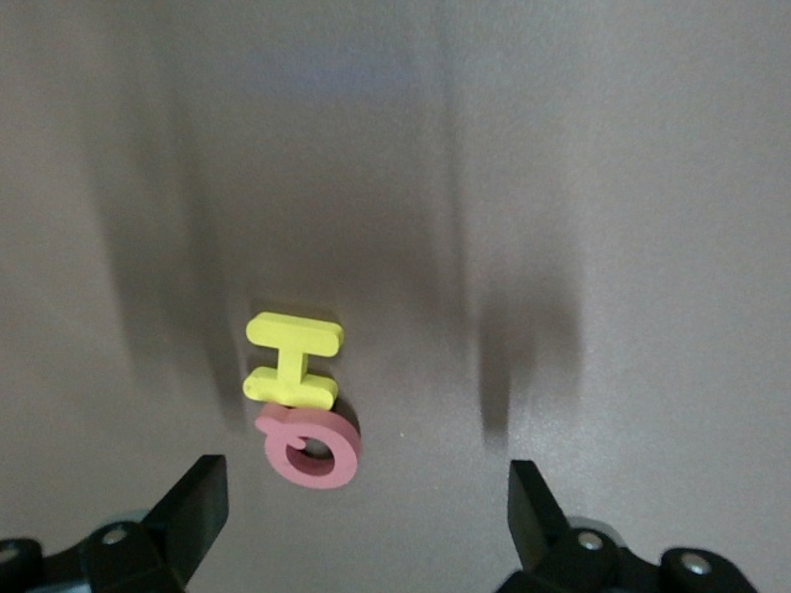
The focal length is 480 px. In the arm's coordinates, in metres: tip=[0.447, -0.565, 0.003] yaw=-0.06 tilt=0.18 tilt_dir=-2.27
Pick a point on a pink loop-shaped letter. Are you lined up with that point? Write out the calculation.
Pink loop-shaped letter: pixel (309, 449)
Where the gripper would land: (373, 467)
Offset right in the image ≈ -0.023 m
Offset up in the image ≈ 0.010 m
Image right, in the arm's axes = (cos(yaw), sin(yaw)) = (cos(-0.06), sin(-0.06)) = (0.998, -0.060)
Image up, in the arm's axes = (-sin(yaw), cos(yaw)) = (0.060, 0.998)
Move = offset right * image right + offset up * image up = -0.023 * (0.998, -0.060) + 0.010 * (0.060, 0.998) = (-0.022, 0.011) m
Goal = tip + move = (0.447, -0.565) + (-0.022, 0.011) = (0.425, -0.554) m
Distance to move = sqrt((-0.022)^2 + 0.011^2) = 0.025 m
Lined up (within 0.02 m)? 0.025 >= 0.02, so no
